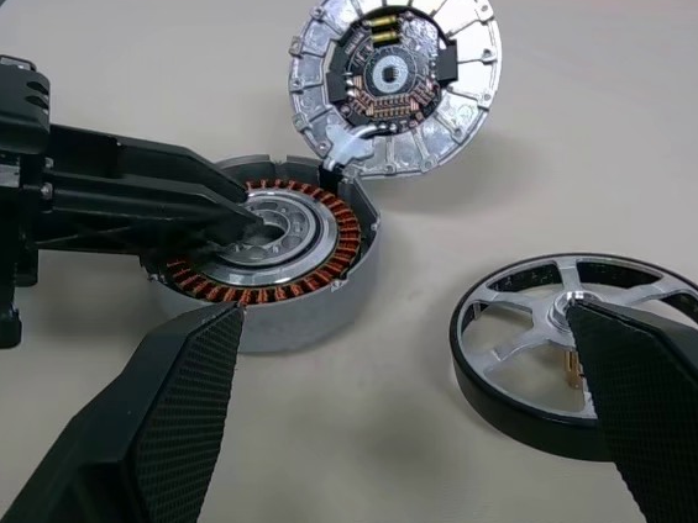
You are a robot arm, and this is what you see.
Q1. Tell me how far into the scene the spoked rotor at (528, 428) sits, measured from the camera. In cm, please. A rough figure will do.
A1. 14 cm

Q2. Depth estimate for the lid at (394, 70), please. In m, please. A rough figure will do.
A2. 0.21 m

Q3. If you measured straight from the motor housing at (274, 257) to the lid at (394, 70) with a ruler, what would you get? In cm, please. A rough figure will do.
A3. 10 cm

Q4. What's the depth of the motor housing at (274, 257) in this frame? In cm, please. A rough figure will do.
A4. 18 cm

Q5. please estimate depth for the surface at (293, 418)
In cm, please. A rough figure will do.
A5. 16 cm

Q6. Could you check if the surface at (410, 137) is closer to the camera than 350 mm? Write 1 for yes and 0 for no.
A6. 1

